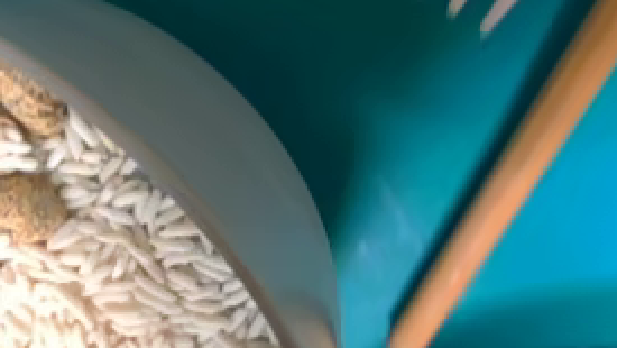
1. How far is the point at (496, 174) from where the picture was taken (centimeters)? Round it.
12
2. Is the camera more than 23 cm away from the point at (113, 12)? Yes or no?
No
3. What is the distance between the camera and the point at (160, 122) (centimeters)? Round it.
8
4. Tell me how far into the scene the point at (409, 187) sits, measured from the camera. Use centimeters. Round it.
13
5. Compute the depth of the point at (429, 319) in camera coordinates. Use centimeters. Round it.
13
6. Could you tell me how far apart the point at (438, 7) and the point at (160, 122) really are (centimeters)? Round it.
5
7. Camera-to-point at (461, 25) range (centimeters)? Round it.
11
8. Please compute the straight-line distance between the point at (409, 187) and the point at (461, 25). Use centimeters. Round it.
3
